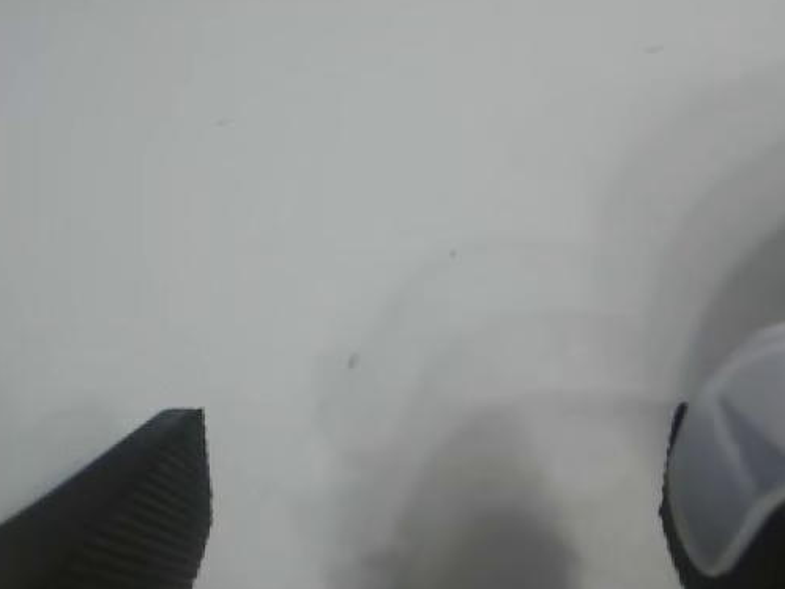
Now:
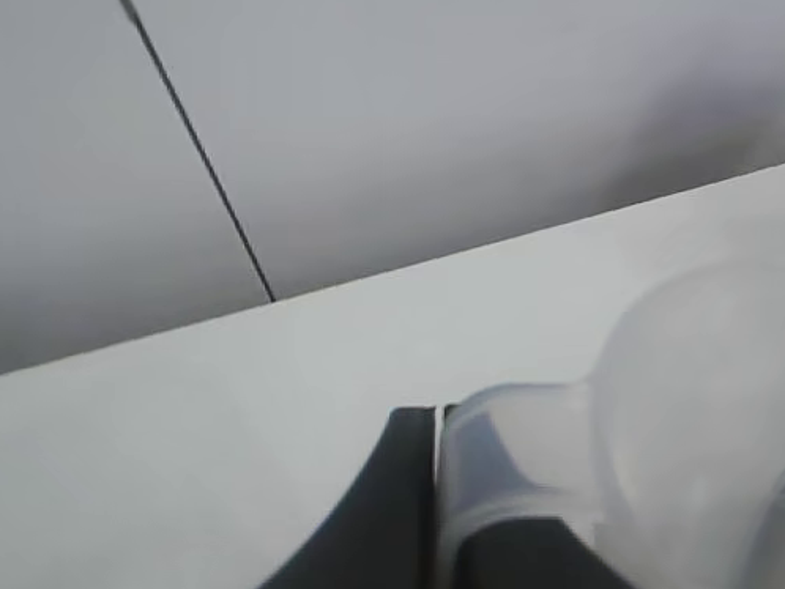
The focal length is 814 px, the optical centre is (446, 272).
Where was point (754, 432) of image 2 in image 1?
out of view
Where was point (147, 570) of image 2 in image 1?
[143, 140]
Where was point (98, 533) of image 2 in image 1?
[79, 98]
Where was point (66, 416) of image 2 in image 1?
out of view
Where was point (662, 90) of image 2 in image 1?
out of view
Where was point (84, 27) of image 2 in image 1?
out of view
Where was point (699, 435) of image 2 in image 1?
out of view
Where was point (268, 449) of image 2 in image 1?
[337, 44]
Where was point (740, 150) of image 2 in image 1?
out of view
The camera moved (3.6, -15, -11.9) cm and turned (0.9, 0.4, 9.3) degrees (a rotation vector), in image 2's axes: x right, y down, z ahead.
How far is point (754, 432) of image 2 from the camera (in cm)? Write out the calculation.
In image 1: out of view, so can't triangulate
Depth ≈ 35.6 cm
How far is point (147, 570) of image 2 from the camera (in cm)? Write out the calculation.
In image 1: (143, 140)
Lens distortion: small
Corrected for the turn = (143, 140) rotated by (-0.9, -0.4, -9.3) degrees = (121, 204)
Parallax in y = 204 − 570 = -366 px
Pixels from centre = 204 − 272 = -68 px
Depth = (focal length × move down − pixels from centre × move ahead) / parallax = (814 × (-15) − (-68) × (-11.9)) / (-366) = (-12210 − 809.2) / (-366) = -13019.2 / (-366) = 35.6 cm
